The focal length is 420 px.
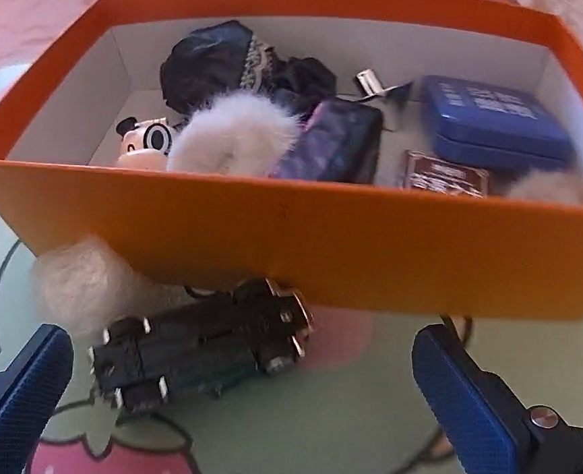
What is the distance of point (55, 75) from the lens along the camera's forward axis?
16.7 cm

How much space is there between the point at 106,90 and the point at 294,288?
158mm

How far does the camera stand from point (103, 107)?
209 mm

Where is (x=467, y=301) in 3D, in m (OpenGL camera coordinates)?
(0.065, -0.024, -0.143)

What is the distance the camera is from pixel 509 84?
19.4 cm

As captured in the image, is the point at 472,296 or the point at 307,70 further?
the point at 307,70

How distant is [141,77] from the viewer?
228 millimetres

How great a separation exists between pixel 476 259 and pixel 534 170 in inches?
3.49

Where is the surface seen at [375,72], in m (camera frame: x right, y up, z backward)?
(0.046, 0.085, -0.205)

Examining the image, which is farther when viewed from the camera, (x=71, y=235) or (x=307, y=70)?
(x=307, y=70)

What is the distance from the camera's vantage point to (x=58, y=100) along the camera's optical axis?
0.172 m

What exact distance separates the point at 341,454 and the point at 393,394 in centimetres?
2.8

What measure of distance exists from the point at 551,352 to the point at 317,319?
0.327 ft

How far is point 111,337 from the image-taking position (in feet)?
0.412

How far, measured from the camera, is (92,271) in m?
0.127

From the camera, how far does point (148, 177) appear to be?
106 mm

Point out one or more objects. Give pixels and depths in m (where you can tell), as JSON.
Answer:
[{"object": "dark pouch", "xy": [335, 145], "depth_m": 0.148}, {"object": "fluffy ring", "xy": [234, 139]}, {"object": "blue tin", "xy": [494, 120], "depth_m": 0.169}, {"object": "white fluffy ball", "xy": [79, 290], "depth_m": 0.125}, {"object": "panda toy", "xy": [143, 142]}, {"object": "orange box", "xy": [377, 253], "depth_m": 0.123}]
